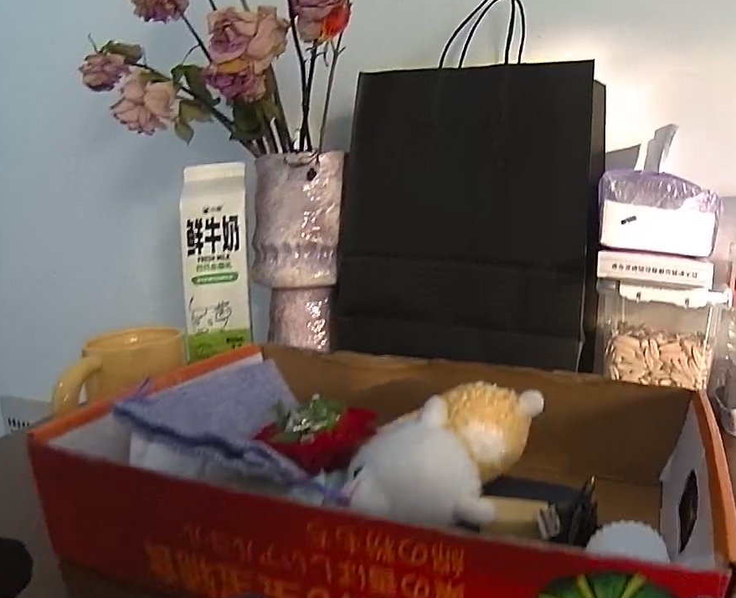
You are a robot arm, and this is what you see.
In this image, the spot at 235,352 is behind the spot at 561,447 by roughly 70 mm.
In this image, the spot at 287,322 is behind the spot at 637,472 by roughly 329 mm.
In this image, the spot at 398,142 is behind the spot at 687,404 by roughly 274 mm.
